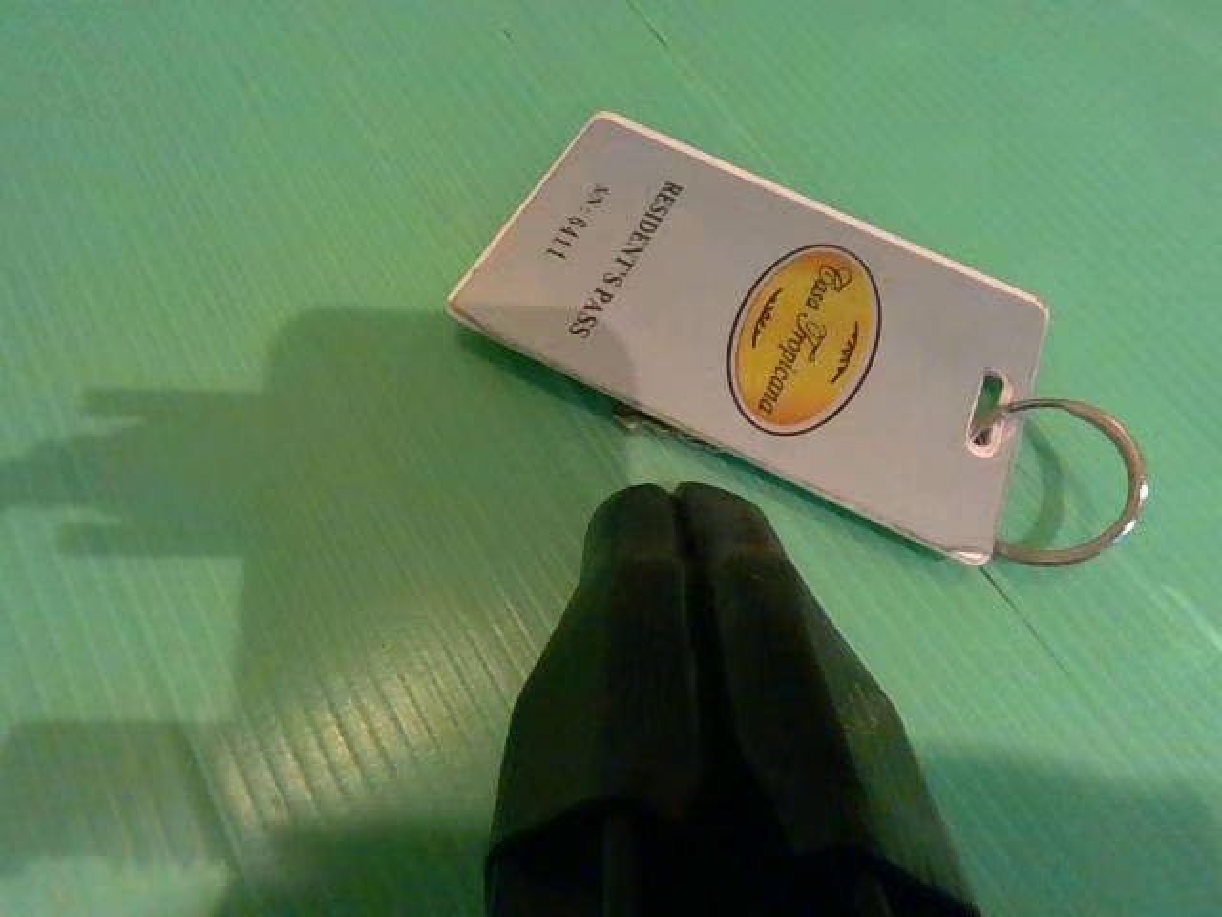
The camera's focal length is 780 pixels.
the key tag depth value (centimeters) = 11.2
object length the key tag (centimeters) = 10.1
